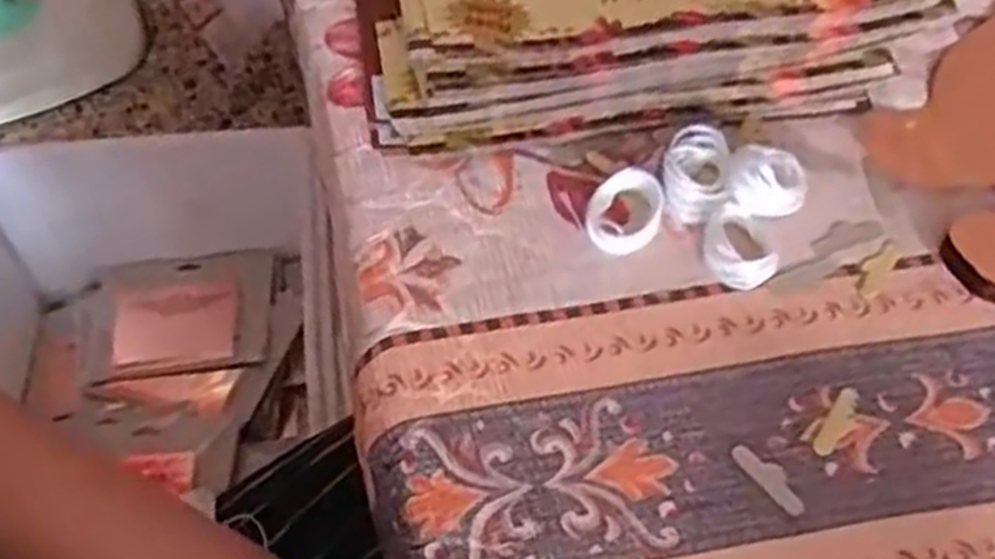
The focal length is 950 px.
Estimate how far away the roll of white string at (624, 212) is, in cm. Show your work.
Edge pixels: (625, 168), (625, 256)
Actual size ≈ 3.2 cm
Size in pixels = 256 − 168 = 88 px
Distance from the camera = focal length × actual size / size in pixels = 950 × 3.2 / 88 = 34.5 cm
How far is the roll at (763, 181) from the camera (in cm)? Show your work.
Edge pixels: (728, 182), (807, 182)
Actual size ≈ 2.9 cm
Size in pixels = 807 − 728 = 79 px
Distance from the camera = focal length × actual size / size in pixels = 950 × 2.9 / 79 = 34.9 cm
